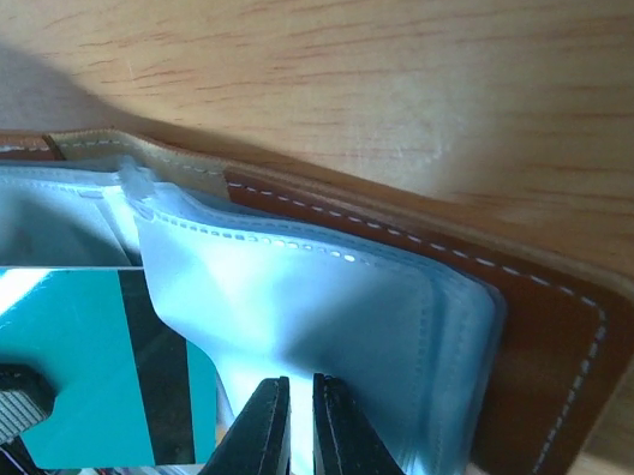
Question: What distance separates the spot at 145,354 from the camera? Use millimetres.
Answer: 111 millimetres

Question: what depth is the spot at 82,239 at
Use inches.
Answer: 3.9 inches

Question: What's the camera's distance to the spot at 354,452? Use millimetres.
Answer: 64 millimetres

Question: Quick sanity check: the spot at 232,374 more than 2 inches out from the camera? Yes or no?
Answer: yes

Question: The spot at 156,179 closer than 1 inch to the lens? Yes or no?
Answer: no

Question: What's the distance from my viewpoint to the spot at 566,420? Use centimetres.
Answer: 6.8 centimetres

